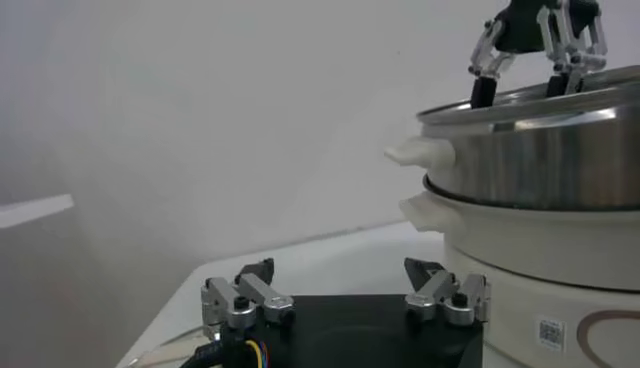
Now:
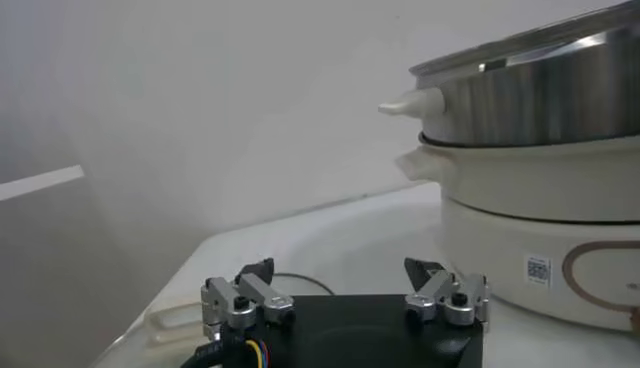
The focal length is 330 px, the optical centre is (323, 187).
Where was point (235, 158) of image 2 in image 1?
[231, 189]
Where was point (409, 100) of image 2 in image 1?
[419, 151]
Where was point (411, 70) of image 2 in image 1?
[418, 116]
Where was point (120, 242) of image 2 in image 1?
[108, 272]
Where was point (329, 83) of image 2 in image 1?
[328, 117]
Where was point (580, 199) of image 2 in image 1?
[593, 265]
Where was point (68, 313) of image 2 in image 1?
[46, 347]
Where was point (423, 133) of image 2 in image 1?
[428, 178]
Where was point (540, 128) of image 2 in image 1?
[549, 193]
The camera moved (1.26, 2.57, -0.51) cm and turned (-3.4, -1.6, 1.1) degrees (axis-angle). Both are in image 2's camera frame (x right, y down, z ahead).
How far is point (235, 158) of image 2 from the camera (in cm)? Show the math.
Match in image 1: (231, 189)
Lens distortion: small
Without the rotation = (231, 189) rotated by (3.4, 1.6, -1.1) degrees = (241, 171)
Parallax in y = 171 − 158 = 13 px
Pixels from centre = 171 − 187 = -16 px
Depth = (focal length × move down − pixels from centre × move ahead) / parallax = (330 × 2.57 − (-16) × (-0.51)) / 13 = (848.1 − 8.16) / 13 = 839.94 / 13 = 64.6 cm
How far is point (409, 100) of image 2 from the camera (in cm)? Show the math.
Match in image 1: (419, 151)
Lens distortion: small
Without the rotation = (419, 151) rotated by (3.4, 1.6, -1.1) degrees = (429, 129)
Parallax in y = 129 − 100 = 29 px
Pixels from centre = 129 − 187 = -58 px
Depth = (focal length × move down − pixels from centre × move ahead) / parallax = (330 × 2.57 − (-58) × (-0.51)) / 29 = (848.1 − 29.58) / 29 = 818.52 / 29 = 28.2 cm
